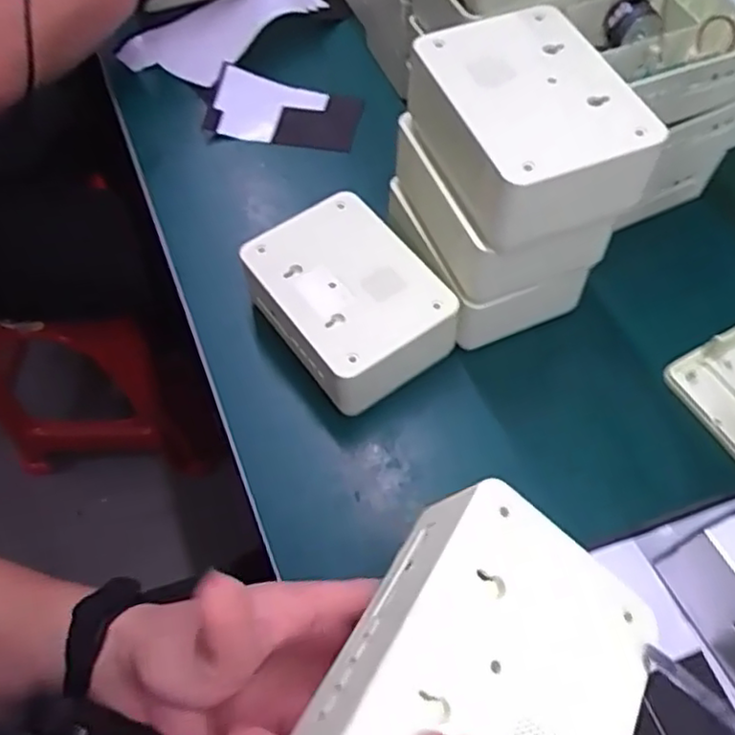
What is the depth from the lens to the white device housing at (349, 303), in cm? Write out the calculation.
Edges: (291, 217), (417, 376)
Actual size parallel to the image plane ≈ 15.0 cm
Size in pixels = √((417 - 291)² + (376 - 217)²) = 203 px
Focal length ≈ 660 px
Depth = focal length × actual size / size in pixels = 660 × 15.0 / 203 = 48.8 cm
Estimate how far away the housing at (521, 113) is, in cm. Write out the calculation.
Edges: (468, 23), (594, 222)
Actual size parallel to the image plane ≈ 14.7 cm
Size in pixels = √((594 - 468)² + (222 - 23)²) = 236 px
Depth = focal length × actual size / size in pixels = 660 × 14.7 / 236 = 41.1 cm
